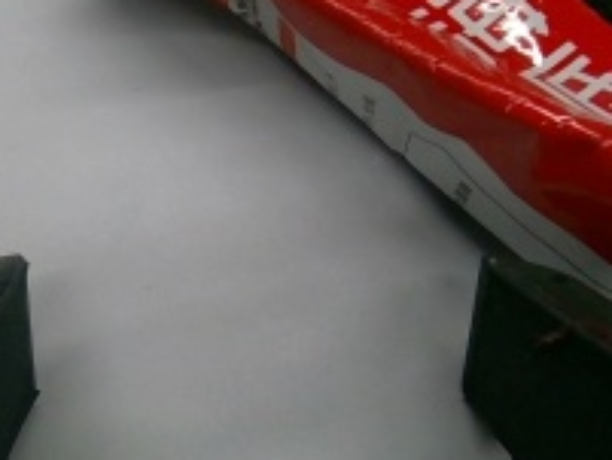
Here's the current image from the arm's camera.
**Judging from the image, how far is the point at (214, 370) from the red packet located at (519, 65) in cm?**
approx. 7.0 centimeters

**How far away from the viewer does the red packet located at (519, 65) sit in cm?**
approx. 11.7 centimeters

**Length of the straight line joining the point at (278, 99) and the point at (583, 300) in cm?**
approx. 7.4 centimeters

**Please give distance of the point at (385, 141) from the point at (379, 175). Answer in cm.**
approx. 0.9 centimeters

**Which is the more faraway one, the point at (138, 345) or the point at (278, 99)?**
the point at (278, 99)

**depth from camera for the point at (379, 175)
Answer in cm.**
approx. 13.3 centimeters

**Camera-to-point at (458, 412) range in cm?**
approx. 11.1 centimeters

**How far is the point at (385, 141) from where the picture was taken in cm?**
approx. 12.6 centimeters

